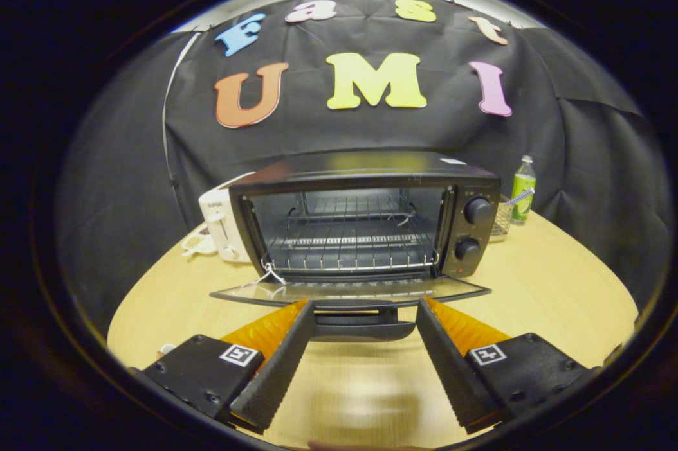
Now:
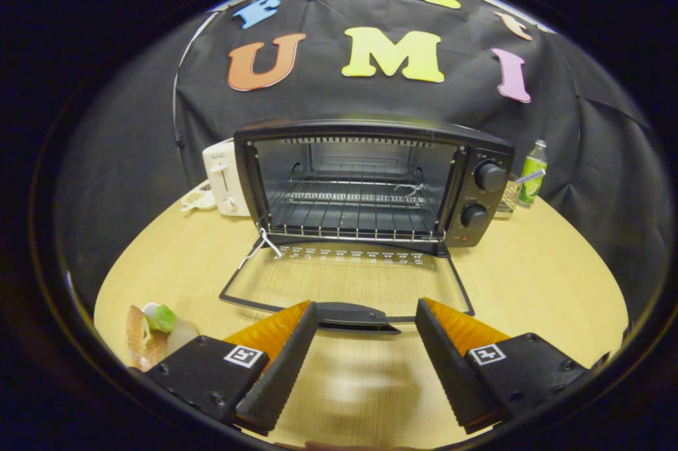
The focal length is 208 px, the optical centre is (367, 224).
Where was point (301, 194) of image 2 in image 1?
[299, 241]
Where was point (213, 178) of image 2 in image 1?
[211, 225]
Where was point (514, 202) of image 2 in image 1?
[507, 221]
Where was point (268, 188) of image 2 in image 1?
[267, 237]
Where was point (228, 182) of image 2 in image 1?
[227, 231]
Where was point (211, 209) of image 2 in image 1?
[213, 254]
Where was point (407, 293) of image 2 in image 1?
hidden
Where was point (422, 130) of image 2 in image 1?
[410, 177]
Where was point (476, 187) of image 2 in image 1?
[467, 223]
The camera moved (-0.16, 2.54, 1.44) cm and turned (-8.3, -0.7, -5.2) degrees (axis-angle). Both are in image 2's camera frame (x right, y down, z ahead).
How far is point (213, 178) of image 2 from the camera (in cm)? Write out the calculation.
Match in image 1: (211, 225)
Lens distortion: too large to triangulate
Depth by eye ≈ 27.3 cm
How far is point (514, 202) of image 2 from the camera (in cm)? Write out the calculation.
Match in image 1: (507, 221)
Lens distortion: too large to triangulate
Depth by eye ≈ 34.3 cm
